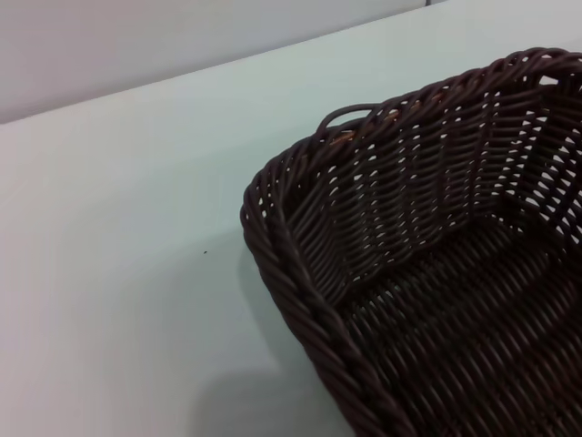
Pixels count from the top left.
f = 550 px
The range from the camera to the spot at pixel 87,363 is 11.8 inches.
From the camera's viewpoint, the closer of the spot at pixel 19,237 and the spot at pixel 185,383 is the spot at pixel 185,383.
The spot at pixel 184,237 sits 13.8 inches from the camera.
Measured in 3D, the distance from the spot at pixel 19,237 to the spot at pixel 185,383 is 6.1 inches.
